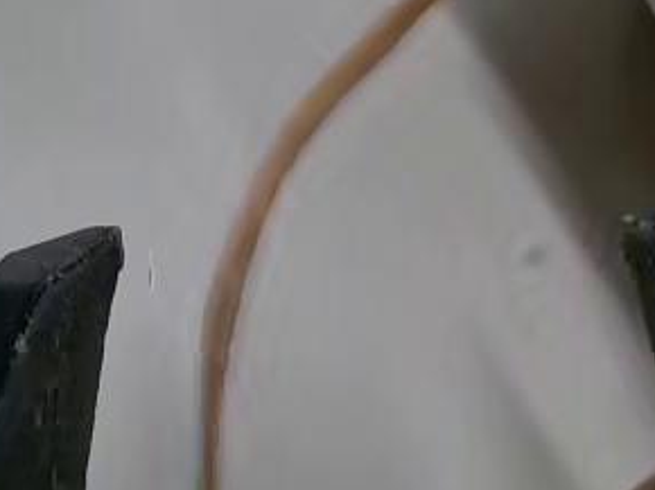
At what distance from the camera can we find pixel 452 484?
174mm

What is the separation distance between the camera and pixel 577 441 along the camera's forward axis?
18.1 cm

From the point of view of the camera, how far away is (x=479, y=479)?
0.17 metres

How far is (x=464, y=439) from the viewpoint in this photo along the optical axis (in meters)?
0.18

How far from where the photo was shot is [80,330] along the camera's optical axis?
0.288 ft

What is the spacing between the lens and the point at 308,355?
0.18 metres

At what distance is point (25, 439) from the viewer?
0.234 feet

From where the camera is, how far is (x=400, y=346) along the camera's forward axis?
18.3 cm

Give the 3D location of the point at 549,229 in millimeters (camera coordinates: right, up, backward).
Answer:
(48, 4, -198)

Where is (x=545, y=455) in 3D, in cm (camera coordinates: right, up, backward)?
(4.2, -4.0, -17.9)

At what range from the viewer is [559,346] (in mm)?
189
